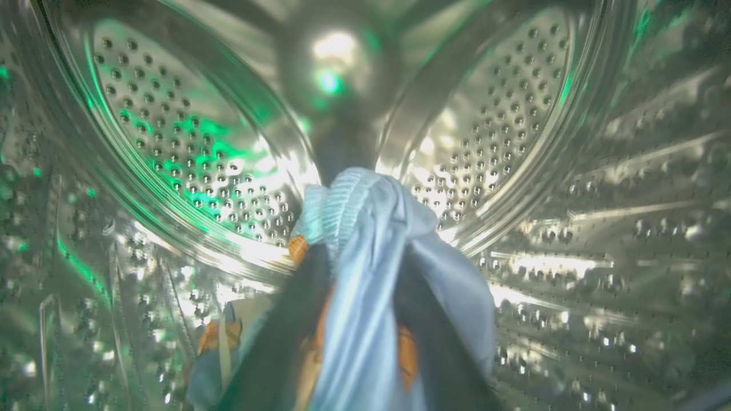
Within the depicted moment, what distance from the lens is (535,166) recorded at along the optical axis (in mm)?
313

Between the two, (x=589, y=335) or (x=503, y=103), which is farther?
(x=503, y=103)

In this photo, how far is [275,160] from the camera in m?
0.292

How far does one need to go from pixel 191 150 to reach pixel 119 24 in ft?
0.383

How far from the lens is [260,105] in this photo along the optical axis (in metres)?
0.260

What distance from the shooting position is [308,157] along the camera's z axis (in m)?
0.285

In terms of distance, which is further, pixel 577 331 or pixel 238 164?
pixel 238 164

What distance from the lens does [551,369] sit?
220 millimetres

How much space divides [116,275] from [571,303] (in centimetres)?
39.8

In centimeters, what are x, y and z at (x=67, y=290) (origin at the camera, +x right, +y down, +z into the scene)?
(-22.5, 5.4, 19.9)

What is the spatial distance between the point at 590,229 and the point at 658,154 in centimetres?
7.6

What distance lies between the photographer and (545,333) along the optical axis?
0.238 metres

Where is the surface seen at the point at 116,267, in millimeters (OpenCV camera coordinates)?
(-224, 43, 243)

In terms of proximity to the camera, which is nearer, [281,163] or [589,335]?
[589,335]

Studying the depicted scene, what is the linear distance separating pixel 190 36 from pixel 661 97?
388mm

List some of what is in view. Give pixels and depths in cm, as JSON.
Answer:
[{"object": "steel drum", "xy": [513, 143], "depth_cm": 30.5}]

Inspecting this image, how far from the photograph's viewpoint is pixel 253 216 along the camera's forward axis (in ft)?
1.086

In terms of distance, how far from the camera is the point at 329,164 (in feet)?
0.940
